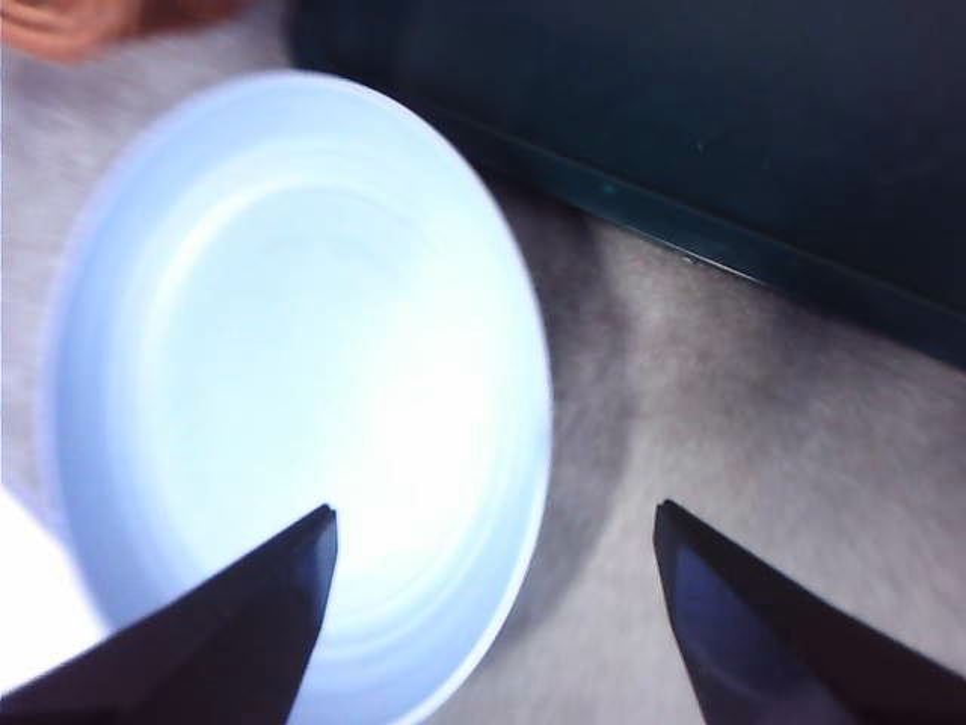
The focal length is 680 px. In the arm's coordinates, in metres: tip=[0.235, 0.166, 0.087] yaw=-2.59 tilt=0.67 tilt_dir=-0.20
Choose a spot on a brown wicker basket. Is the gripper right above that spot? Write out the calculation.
Brown wicker basket: pixel (49, 29)
Where the gripper would land: (619, 488)
Offset right in the image: about -0.148 m
Offset up in the image: about 0.129 m
Image right, in the arm's axes = (cos(yaw), sin(yaw)) = (cos(-2.59), sin(-2.59)) = (-0.852, -0.524)
Image up, in the arm's axes = (-sin(yaw), cos(yaw)) = (0.524, -0.852)
Move = offset right * image right + offset up * image up = -0.148 * (-0.852, -0.524) + 0.129 * (0.524, -0.852) = (0.194, -0.032) m
Target = tip + move = (0.235, 0.166) + (0.194, -0.032) = (0.429, 0.134) m
Distance to move = sqrt(0.194^2 + (-0.032)^2) = 0.197 m
Lined up (within 0.02 m)? 0.197 >= 0.02, so no
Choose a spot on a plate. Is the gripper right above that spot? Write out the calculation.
Plate: pixel (296, 325)
Where the gripper would land: (619, 488)
Offset right in the image: about -0.106 m
Offset up in the image: about 0.047 m
Image right, in the arm's axes = (cos(yaw), sin(yaw)) = (cos(-2.59), sin(-2.59)) = (-0.852, -0.524)
Image up, in the arm's axes = (-sin(yaw), cos(yaw)) = (0.524, -0.852)
Move = offset right * image right + offset up * image up = -0.106 * (-0.852, -0.524) + 0.047 * (0.524, -0.852) = (0.115, 0.016) m
Target = tip + move = (0.235, 0.166) + (0.115, 0.016) = (0.350, 0.182) m
Distance to move = sqrt(0.115^2 + 0.016^2) = 0.116 m
Lined up (within 0.02 m)? 0.116 >= 0.02, so no
